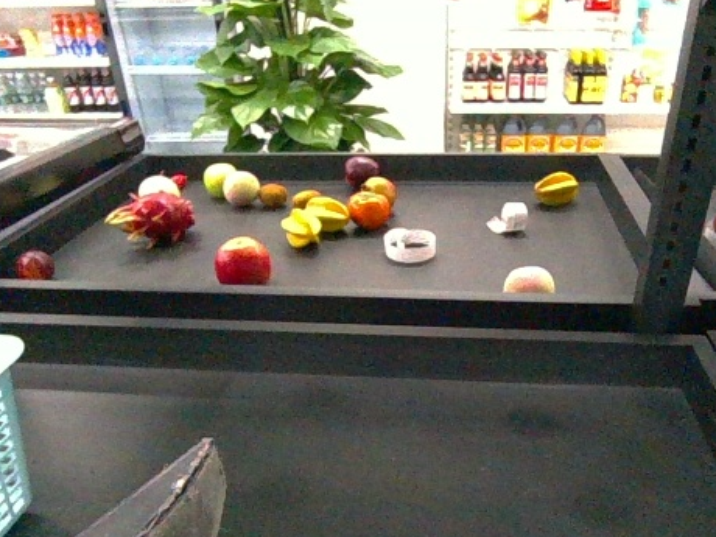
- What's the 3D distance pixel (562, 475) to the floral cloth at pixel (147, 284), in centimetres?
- floral cloth not visible
- Point to a black frame post.
- (693, 137)
